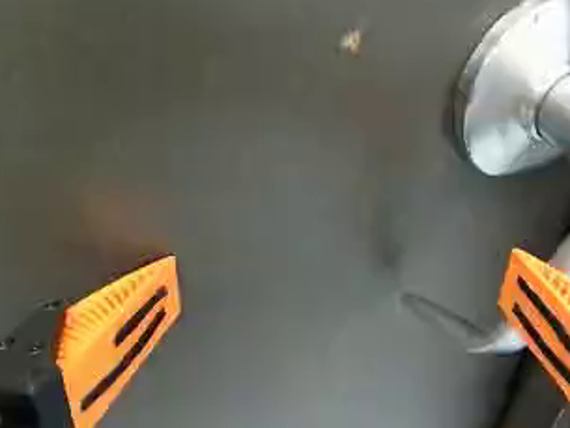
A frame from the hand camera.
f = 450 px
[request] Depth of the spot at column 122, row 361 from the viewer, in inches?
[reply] 6.3
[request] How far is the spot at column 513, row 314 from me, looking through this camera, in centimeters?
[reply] 17.7
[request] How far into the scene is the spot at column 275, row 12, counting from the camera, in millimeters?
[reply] 137
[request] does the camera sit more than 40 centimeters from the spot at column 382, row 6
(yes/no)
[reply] no
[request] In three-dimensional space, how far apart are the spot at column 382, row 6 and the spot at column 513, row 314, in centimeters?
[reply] 13.2
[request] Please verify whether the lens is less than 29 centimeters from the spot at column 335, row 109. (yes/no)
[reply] yes
